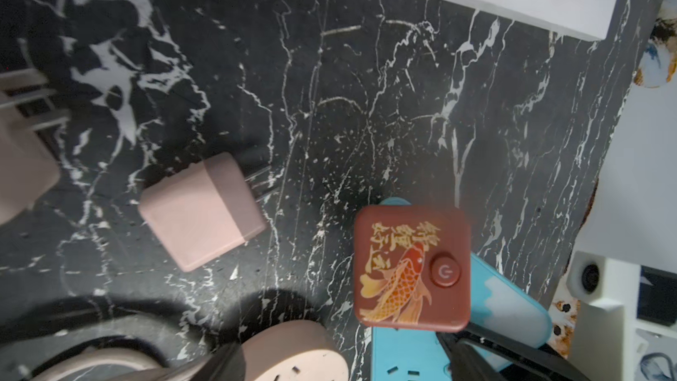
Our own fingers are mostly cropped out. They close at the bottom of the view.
the brown-red cube-shaped plug adapter at 412,268 distance along gripper axis	40 millimeters
the brown-red cube-shaped plug adapter at 412,268 left-right relation to gripper	right
